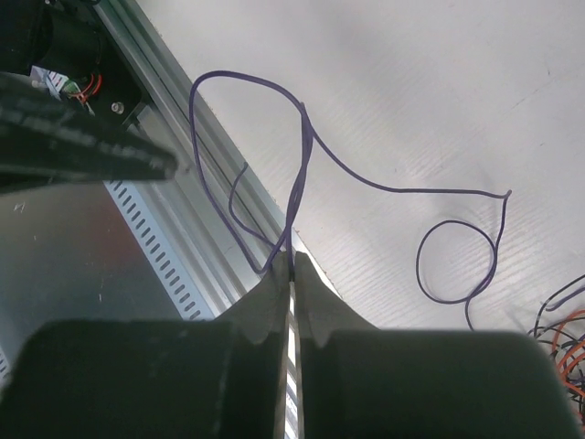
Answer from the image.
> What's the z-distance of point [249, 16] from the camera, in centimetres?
About 33.4 centimetres
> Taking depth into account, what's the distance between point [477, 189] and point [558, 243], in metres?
About 0.065 metres
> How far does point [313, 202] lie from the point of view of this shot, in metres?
About 0.321 metres
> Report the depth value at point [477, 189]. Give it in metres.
About 0.269 metres
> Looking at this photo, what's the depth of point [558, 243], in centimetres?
About 25.1 centimetres
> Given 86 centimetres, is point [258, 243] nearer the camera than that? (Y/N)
Y
